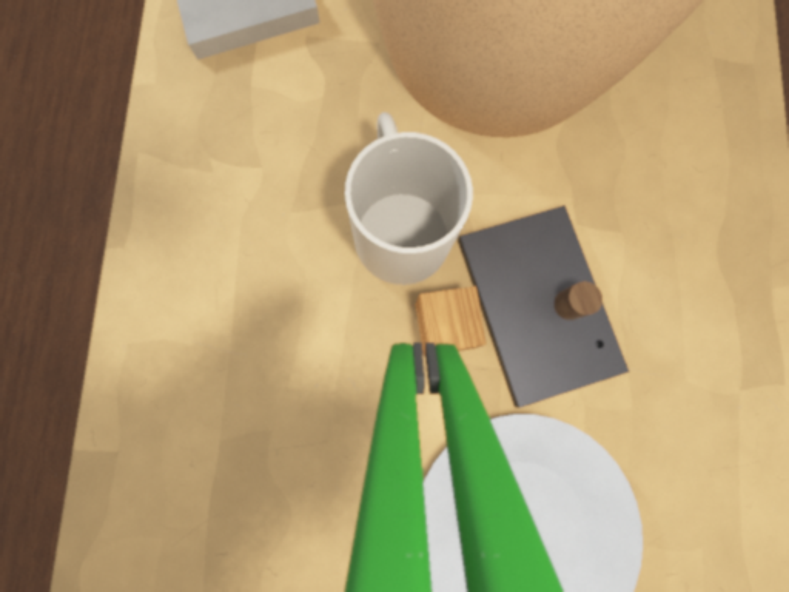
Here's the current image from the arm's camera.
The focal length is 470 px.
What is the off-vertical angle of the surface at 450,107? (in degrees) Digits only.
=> 12
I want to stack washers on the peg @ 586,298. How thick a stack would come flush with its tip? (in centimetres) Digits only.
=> 3
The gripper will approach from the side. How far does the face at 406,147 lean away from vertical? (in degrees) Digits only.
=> 0
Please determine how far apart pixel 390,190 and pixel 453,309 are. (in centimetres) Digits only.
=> 12
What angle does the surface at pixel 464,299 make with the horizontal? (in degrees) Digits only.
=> 0
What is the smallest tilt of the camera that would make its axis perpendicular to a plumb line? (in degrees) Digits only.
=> 80
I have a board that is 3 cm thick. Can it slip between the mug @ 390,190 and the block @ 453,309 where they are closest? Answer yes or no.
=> No.
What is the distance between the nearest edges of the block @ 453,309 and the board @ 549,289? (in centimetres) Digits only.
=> 1
